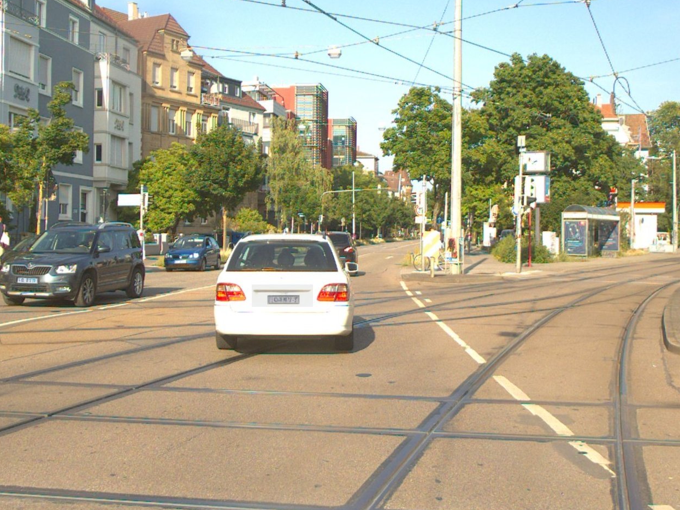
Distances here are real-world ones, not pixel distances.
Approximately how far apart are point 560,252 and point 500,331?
34.9 meters

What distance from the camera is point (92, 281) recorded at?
1777 centimetres

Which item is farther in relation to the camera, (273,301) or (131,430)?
(273,301)

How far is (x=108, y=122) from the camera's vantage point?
54.9m

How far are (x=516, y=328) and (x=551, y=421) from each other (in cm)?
773

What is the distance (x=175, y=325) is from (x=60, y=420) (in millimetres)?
7460

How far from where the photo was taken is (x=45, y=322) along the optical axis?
47.9 feet

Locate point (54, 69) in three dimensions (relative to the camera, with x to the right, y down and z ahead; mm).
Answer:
(-16190, -10073, 49257)

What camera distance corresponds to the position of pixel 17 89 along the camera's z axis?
4324cm

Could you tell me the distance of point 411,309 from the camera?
61.7ft

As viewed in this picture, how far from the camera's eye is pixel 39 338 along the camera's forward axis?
40.8 ft

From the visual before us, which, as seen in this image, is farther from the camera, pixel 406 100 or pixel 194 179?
pixel 406 100

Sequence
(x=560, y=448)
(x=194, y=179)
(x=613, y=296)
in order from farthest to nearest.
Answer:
(x=194, y=179)
(x=613, y=296)
(x=560, y=448)

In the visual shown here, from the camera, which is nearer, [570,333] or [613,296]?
[570,333]

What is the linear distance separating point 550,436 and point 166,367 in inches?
191

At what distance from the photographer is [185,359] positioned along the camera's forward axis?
35.0 ft

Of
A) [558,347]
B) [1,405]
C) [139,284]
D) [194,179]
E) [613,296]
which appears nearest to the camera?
[1,405]

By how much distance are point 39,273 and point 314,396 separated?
10.8 metres

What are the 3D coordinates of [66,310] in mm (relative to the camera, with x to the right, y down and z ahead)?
(-5484, 1061, 17514)

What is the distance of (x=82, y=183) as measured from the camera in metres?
53.4

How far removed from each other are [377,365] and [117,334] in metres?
4.66

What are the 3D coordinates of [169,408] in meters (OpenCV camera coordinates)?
(-1.51, 1.29, 7.79)

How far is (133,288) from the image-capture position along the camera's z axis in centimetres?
1989
